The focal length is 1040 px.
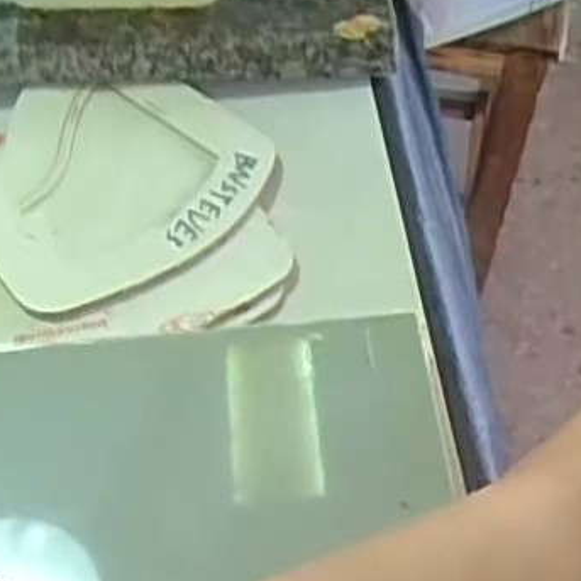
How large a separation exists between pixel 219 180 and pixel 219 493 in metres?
0.158

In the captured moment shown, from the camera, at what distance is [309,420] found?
12.96 inches

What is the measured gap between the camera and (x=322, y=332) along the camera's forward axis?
363mm

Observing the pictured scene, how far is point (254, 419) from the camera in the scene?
329 millimetres

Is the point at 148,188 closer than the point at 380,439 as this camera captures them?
No

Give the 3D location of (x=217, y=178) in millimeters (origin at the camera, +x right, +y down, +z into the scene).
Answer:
(-30, -46, 430)

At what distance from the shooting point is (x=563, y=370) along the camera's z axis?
1.271 meters

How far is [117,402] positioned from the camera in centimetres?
33.2

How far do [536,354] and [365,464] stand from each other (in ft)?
3.293

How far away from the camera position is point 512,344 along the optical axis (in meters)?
1.294

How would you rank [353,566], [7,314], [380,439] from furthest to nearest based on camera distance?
1. [7,314]
2. [380,439]
3. [353,566]

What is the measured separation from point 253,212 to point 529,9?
585 mm

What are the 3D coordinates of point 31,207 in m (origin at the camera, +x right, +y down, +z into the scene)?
(-0.106, -0.034, 0.424)

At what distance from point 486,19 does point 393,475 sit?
659 millimetres

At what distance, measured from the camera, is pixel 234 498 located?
313 millimetres

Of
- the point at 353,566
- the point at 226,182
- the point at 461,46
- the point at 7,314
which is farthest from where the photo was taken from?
the point at 461,46

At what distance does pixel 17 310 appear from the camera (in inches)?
15.21

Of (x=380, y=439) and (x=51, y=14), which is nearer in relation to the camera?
(x=380, y=439)

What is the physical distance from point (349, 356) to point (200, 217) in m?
0.100

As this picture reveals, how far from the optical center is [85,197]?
16.79 inches

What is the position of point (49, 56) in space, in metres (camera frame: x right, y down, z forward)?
(-0.108, -0.105, 0.464)

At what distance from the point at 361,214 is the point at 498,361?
2.932 ft
